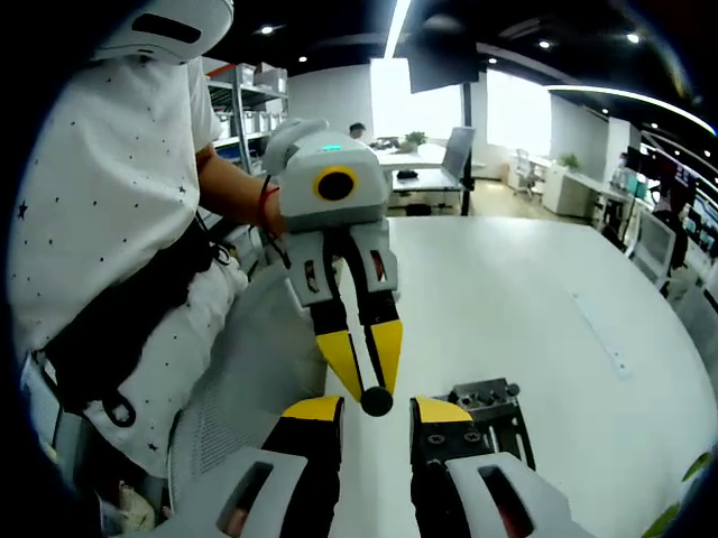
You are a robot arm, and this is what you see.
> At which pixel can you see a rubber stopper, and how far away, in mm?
x=376, y=399, 116 millimetres
